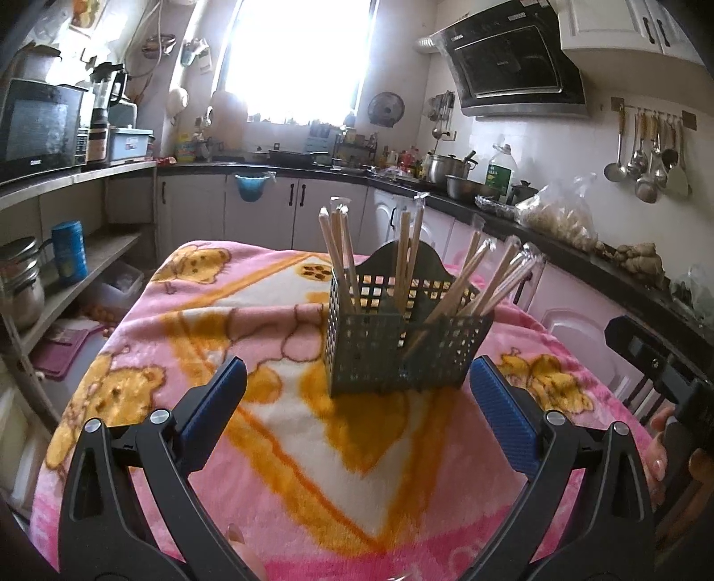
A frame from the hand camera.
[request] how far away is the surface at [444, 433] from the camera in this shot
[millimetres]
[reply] That's 250 mm.
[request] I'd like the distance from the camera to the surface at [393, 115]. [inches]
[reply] About 73.2 in from the camera.
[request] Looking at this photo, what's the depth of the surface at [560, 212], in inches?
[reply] It's roughly 22.6 in from the lens.
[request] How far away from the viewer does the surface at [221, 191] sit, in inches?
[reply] 51.5 in or so.
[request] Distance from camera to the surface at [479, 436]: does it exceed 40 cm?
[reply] no
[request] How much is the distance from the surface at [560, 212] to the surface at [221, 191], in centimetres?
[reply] Close to 151.4 cm.
